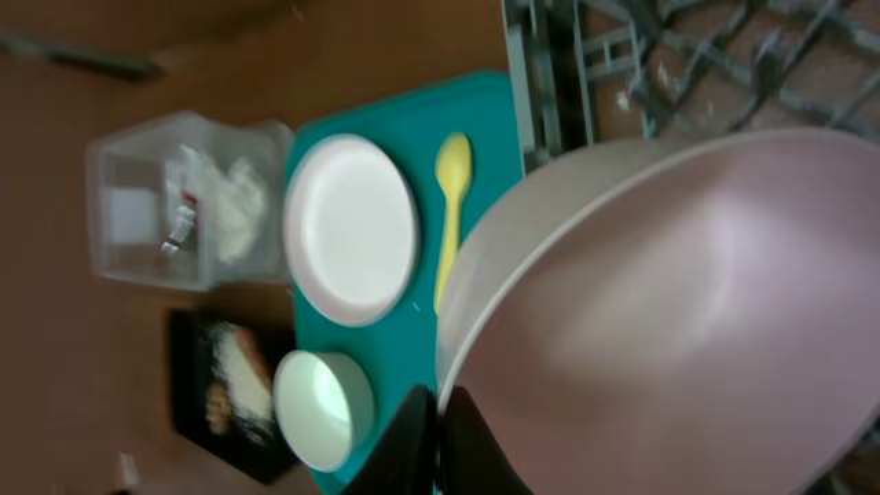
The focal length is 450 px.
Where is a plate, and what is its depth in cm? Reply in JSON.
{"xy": [349, 208], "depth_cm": 45.6}
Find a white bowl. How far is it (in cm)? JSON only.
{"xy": [325, 411], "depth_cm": 50.1}
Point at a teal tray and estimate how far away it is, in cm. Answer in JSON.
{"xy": [407, 123], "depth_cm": 41.1}
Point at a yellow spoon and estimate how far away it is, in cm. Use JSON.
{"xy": [454, 157], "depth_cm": 37.2}
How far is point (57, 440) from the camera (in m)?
0.814
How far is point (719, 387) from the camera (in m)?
0.127
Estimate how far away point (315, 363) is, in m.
0.492
